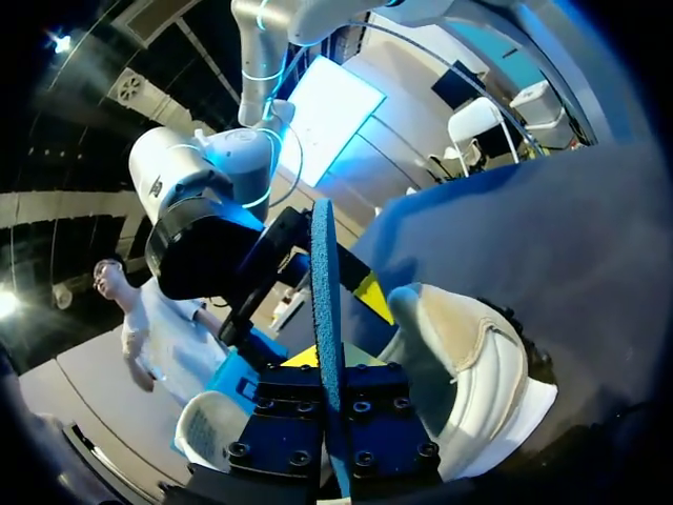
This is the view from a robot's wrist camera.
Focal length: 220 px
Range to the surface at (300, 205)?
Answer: Looks like 2.25m.
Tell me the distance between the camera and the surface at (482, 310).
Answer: Roughly 0.07m.
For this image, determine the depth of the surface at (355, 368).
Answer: That's 0.08m.
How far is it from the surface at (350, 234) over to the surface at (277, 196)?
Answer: About 0.87m.
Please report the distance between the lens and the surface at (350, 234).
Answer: The depth is 2.29m.
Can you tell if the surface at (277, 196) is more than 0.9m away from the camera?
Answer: yes
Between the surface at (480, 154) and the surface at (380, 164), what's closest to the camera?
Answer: the surface at (480, 154)
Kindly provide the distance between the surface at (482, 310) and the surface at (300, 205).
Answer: It comes to 2.29m.
